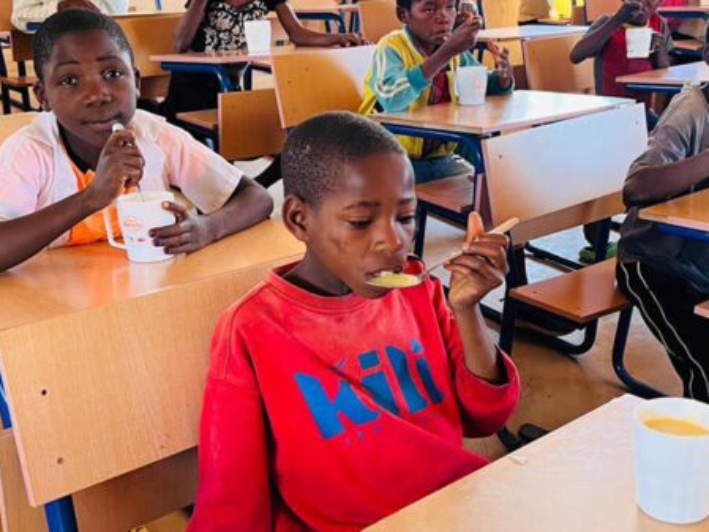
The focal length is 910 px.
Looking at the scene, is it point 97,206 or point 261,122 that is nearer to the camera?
point 97,206

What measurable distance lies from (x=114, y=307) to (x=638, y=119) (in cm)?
194

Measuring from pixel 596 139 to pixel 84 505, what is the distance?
5.78 feet

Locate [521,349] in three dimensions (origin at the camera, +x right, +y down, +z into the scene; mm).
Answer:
(552, 276, 2983)

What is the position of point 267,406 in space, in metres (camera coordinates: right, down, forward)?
(-0.11, 0.18, 1.18)

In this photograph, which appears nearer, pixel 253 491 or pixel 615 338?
pixel 253 491

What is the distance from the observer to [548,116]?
288cm

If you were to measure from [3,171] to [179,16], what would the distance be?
313 centimetres

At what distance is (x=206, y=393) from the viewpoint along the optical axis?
3.87 ft

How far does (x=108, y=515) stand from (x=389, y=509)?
47 centimetres

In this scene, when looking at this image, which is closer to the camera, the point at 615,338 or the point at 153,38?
the point at 615,338

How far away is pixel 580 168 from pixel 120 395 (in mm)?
1616

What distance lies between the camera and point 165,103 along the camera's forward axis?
14.8 ft

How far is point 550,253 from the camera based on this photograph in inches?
147

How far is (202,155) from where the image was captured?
1.95 metres

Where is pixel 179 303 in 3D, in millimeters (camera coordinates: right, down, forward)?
(-251, 54, 1314)

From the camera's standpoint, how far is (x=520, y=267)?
10.4 ft

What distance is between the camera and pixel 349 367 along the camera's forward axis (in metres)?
1.22

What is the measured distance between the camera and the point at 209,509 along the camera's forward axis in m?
1.15

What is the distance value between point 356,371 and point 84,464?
38 centimetres

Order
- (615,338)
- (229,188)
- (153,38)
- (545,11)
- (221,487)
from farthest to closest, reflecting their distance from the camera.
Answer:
(545,11) → (153,38) → (615,338) → (229,188) → (221,487)

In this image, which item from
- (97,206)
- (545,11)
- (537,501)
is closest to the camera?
(537,501)

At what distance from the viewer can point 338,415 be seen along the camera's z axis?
1.19 m
